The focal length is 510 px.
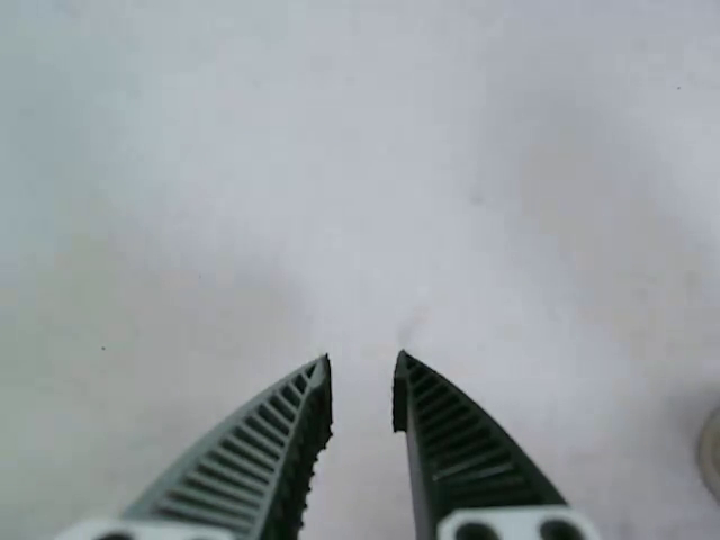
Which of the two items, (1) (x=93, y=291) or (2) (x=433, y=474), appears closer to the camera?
(2) (x=433, y=474)

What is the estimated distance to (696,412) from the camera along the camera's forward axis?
198mm

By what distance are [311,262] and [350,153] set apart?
45 mm

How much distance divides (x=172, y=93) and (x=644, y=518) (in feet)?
0.766

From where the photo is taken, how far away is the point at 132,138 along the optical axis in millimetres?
186

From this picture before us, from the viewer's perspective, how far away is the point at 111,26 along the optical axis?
192 mm

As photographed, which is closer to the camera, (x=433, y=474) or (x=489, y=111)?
(x=433, y=474)

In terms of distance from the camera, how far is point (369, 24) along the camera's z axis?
0.205 metres

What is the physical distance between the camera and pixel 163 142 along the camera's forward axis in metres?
0.188

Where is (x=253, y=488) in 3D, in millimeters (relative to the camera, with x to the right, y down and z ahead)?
(-15, 36, 83)

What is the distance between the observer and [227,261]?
18.4 cm

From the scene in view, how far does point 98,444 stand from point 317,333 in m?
0.081

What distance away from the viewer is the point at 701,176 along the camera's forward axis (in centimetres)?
21.3

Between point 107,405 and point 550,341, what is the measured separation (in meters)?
0.159

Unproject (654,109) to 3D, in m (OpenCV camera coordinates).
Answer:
(0.128, -0.065, 0.215)

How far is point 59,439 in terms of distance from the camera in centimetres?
16.8

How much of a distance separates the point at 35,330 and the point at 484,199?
167 mm

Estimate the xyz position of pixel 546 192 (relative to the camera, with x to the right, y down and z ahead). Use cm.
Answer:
(7.8, -2.8, 20.3)

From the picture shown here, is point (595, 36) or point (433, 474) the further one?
point (595, 36)

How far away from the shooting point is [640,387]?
0.642ft

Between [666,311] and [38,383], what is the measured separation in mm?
230
